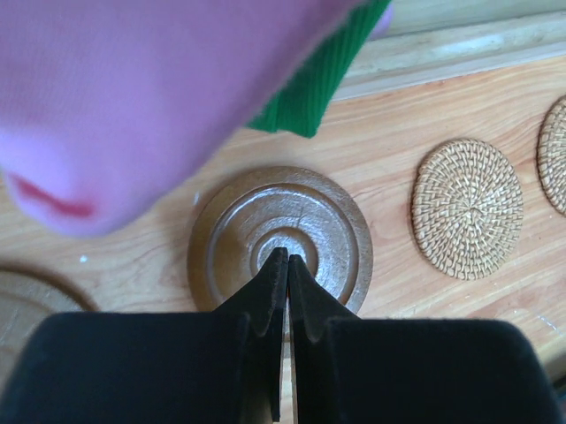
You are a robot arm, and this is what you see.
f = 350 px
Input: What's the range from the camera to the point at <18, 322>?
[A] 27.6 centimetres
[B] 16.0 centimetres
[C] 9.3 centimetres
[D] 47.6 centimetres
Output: [B] 16.0 centimetres
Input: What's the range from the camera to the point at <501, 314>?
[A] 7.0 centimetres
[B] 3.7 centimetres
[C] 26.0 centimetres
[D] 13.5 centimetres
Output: [C] 26.0 centimetres
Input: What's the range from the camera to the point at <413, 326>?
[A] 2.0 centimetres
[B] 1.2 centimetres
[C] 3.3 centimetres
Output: [C] 3.3 centimetres
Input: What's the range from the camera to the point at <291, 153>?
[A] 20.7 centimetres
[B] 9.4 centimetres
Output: [A] 20.7 centimetres
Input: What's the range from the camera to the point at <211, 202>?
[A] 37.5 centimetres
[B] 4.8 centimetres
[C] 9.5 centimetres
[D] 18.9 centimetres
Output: [D] 18.9 centimetres
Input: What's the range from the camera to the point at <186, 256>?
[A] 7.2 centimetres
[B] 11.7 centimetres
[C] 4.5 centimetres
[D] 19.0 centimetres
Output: [D] 19.0 centimetres
